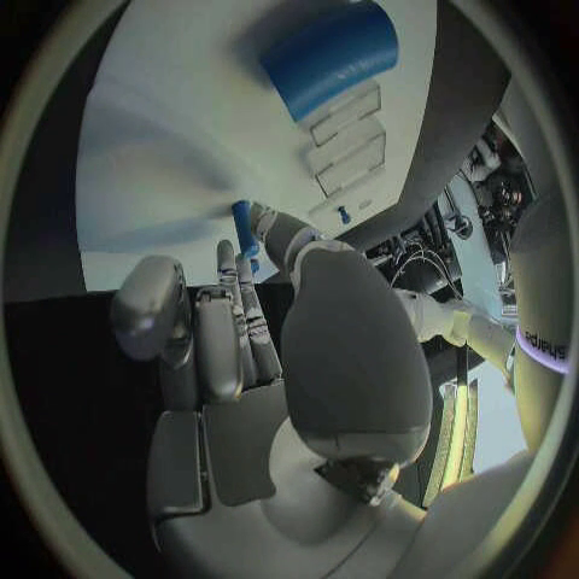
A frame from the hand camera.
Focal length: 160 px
Operator: How far is the point at x=386, y=198 from where the picture was taken? Answer in centimeters. Reply in plain English.
Robot: It's roughly 24.4cm from the lens.
Operator: How far is the point at x=159, y=159 from where the picture was taken? Answer in centimeters. Reply in plain English.
Robot: It's roughly 6.9cm from the lens.
Operator: How far is the point at x=200, y=129 from where the picture was taken? Answer in centimeters. Reply in plain English.
Robot: It's roughly 6.9cm from the lens.
Operator: How far is the point at x=202, y=264 from where the picture was taken? Answer in centimeters. Reply in plain English.
Robot: It's roughly 21.3cm from the lens.
Operator: How far is the point at x=286, y=120 from where the picture was taken? Answer in centimeters. Reply in plain English.
Robot: It's roughly 8.6cm from the lens.
Operator: How far is the point at x=209, y=147 from where the picture was taken? Answer in centimeters. Reply in plain English.
Robot: It's roughly 8.2cm from the lens.
